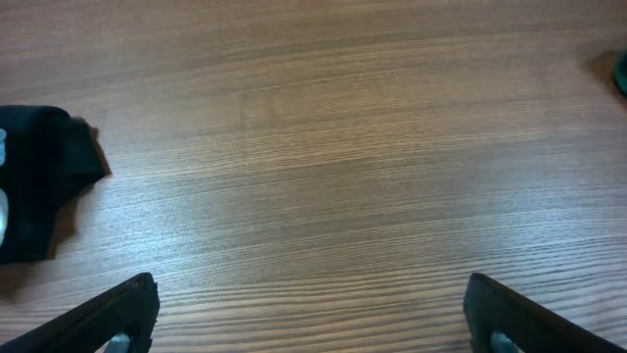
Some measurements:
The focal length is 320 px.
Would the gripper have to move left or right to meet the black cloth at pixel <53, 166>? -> Left
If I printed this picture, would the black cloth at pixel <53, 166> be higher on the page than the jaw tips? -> Yes
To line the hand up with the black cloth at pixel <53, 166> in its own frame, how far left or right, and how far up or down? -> 0.269 m left, 0.061 m down
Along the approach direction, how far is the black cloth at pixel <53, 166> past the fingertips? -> Approximately 0.225 m
